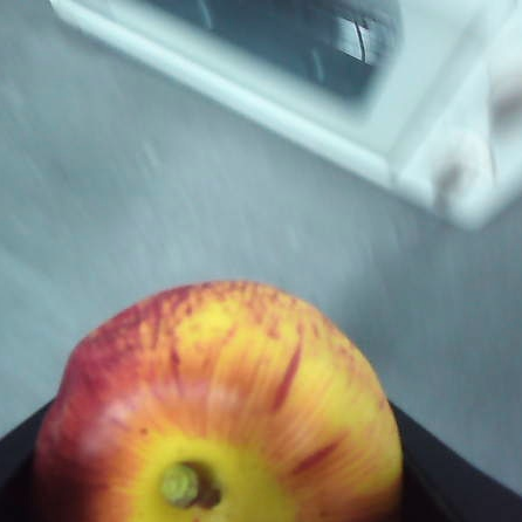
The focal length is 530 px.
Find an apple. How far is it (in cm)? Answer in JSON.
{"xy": [225, 433], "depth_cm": 7.6}
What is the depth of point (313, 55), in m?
0.325
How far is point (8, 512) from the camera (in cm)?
7.8
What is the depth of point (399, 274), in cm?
37.9
